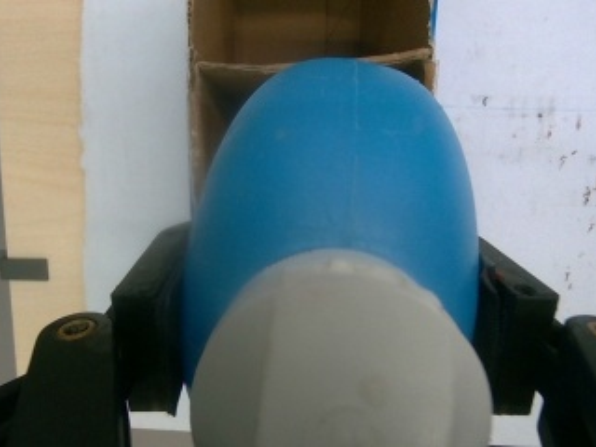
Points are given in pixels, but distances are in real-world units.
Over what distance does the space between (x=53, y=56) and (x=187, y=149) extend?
5.52 inches

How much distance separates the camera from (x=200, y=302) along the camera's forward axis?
7.4 cm

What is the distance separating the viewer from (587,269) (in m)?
0.36

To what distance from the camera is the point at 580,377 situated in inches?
2.53

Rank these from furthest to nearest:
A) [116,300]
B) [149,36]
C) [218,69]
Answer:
1. [149,36]
2. [218,69]
3. [116,300]

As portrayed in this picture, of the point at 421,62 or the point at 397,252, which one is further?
the point at 421,62

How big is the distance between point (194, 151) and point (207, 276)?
0.11 metres

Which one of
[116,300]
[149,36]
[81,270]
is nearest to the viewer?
[116,300]

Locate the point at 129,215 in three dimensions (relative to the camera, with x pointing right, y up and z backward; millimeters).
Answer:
(-146, 7, -342)

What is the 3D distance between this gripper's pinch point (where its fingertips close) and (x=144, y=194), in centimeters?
26.4

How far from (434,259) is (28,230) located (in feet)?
1.28

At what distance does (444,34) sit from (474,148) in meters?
0.09

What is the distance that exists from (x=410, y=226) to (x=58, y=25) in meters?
0.38

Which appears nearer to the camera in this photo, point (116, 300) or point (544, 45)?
point (116, 300)

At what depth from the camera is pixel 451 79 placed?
12.95 inches

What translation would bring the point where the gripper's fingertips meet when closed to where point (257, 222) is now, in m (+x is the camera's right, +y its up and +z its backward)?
(-0.010, 0.008, 0.043)

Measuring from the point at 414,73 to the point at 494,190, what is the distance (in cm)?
20.9

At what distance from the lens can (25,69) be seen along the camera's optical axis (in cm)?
33.1

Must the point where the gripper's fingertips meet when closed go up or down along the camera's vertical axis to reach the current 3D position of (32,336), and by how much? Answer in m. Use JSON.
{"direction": "down", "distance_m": 0.100}

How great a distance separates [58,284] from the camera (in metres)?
0.36

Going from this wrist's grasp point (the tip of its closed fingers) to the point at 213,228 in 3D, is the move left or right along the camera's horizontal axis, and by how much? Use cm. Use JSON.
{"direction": "left", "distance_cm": 1.9}

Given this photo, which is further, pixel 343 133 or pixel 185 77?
pixel 185 77

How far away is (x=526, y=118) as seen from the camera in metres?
0.34

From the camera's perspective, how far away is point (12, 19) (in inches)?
12.78

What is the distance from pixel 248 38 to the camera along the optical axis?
0.31m

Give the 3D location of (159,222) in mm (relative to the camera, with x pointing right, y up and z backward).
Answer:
(-120, 1, -342)

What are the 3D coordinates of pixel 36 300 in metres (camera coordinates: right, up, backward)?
(-0.246, -0.073, -0.364)
